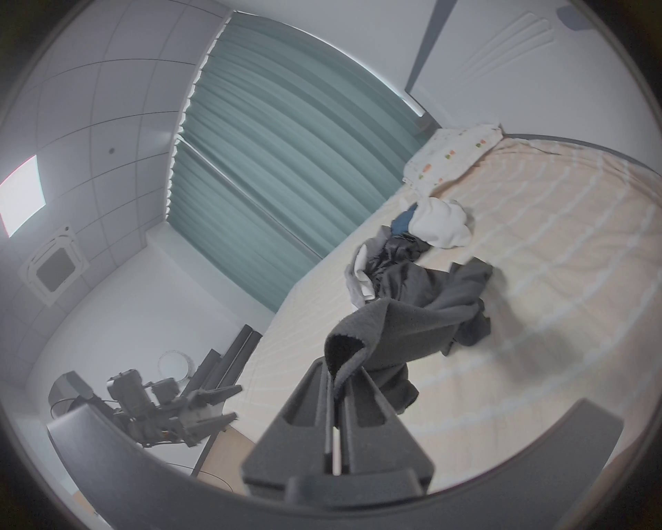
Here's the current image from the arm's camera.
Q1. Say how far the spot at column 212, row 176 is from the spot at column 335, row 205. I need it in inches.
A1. 63.3 inches.

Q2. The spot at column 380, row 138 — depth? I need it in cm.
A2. 128.7 centimetres.

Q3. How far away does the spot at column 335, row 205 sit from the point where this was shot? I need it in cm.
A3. 174.1 centimetres.

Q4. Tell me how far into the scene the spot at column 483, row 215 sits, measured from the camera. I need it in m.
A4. 0.356 metres.

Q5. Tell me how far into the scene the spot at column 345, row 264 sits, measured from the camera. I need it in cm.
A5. 102.0 centimetres.

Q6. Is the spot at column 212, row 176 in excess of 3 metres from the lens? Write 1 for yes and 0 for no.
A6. 0

